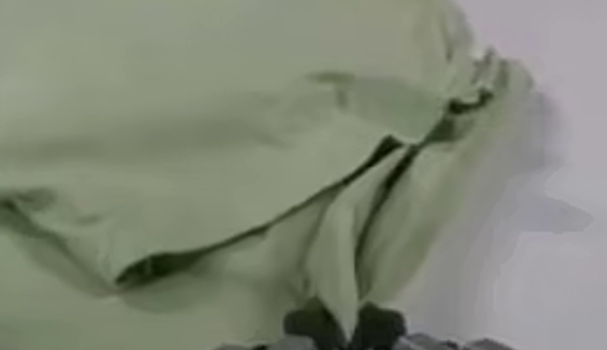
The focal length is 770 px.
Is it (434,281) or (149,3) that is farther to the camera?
(149,3)

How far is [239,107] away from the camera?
34.1 cm

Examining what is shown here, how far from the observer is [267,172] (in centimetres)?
30.5

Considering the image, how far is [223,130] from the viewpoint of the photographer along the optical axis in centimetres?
32.8

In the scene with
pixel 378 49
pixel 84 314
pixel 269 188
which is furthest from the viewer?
pixel 378 49

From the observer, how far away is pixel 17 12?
16.67 inches

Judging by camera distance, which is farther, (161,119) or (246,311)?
(161,119)

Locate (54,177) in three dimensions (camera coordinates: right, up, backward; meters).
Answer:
(-0.096, -0.001, -0.299)

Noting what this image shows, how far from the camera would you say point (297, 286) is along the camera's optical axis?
10.74 inches

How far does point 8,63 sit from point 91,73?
4.3 cm

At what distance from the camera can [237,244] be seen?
272 mm

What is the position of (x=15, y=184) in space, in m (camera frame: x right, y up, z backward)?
(-0.110, -0.003, -0.295)

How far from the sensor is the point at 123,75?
1.209ft

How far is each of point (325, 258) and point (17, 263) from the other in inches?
4.18

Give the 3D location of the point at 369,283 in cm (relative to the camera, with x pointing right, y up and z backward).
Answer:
(2.3, -3.8, -27.0)

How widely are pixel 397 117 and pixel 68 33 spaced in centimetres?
18.7

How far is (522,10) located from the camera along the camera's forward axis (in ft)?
1.503

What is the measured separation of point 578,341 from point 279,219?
4.34 inches

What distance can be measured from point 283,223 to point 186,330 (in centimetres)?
5.1

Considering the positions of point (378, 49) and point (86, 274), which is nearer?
point (86, 274)

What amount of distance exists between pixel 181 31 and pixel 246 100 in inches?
3.36

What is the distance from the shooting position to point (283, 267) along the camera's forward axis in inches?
10.89

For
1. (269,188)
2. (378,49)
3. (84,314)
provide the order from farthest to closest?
(378,49), (269,188), (84,314)
